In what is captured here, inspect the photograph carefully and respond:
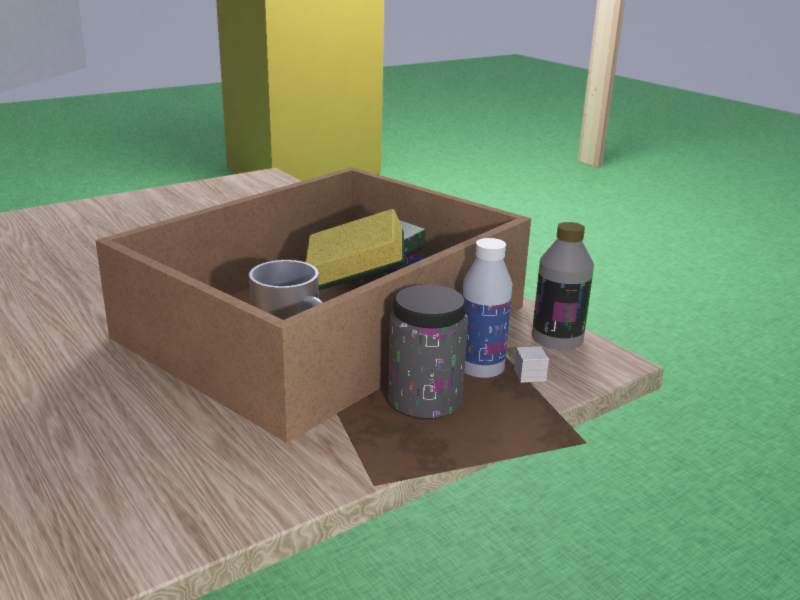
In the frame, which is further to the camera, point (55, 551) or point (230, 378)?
point (230, 378)

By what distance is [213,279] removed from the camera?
1.018 m

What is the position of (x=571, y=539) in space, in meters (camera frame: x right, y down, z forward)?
(0.329, 0.460, 1.580)

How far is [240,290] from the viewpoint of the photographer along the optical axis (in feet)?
3.472

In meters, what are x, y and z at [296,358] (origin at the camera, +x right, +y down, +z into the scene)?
(-0.093, 0.053, 0.741)

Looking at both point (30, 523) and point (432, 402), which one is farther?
point (432, 402)

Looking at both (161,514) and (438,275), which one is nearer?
(161,514)

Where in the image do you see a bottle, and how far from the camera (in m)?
(487, 309), 0.847 m

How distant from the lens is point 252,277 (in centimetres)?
84.7

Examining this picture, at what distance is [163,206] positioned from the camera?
53.21 inches

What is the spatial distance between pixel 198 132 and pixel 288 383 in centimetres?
380.0

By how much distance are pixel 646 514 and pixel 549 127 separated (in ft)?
10.798

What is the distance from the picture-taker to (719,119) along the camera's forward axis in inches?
193.48

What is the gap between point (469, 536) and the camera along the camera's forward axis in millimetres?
1580

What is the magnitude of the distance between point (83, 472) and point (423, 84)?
520.4 centimetres

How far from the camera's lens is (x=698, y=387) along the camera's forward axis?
2.104 m

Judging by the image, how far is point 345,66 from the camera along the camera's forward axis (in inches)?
133.87

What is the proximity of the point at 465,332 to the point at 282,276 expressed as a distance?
0.747 ft
